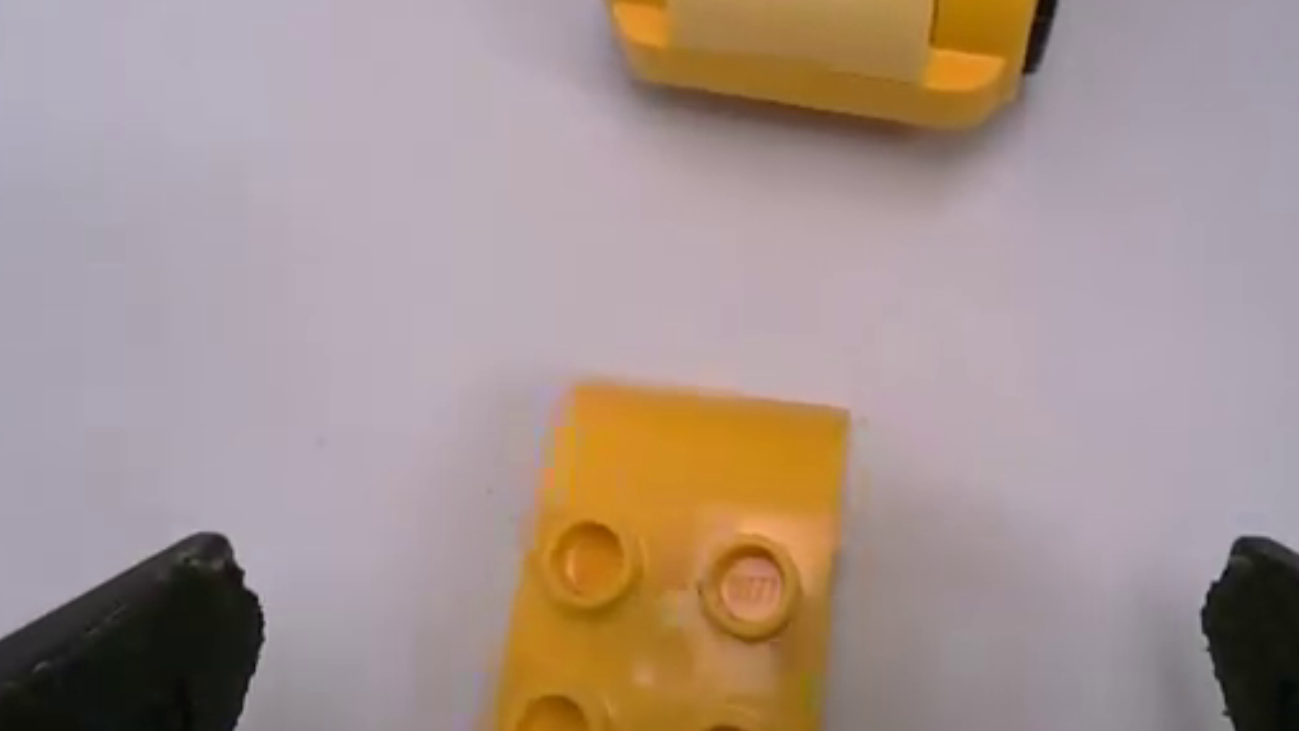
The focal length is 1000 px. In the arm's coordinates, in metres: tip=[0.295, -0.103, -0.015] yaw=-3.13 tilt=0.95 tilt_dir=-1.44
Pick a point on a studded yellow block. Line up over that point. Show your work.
Studded yellow block: pixel (666, 650)
Where the gripper would land: (728, 597)
Offset right in the picture ≈ -0.006 m
Offset up in the picture ≈ -0.005 m
Picture right, in the arm's axes = (cos(yaw), sin(yaw)) = (cos(-3.13), sin(-3.13)) = (-1.000, -0.012)
Picture up, in the arm's axes = (-sin(yaw), cos(yaw)) = (0.012, -1.000)
Move = offset right × picture right + offset up × picture up = -0.006 × (-1.000, -0.012) + (-0.005) × (0.012, -1.000) = (0.006, 0.005) m
Target = tip + move = (0.295, -0.103) + (0.006, 0.005) = (0.301, -0.098) m
Distance to move = √(0.006² + 0.005²) = 0.008 m
Lined up before moving (within 0.02 m)? 0.008 < 0.02, so yes
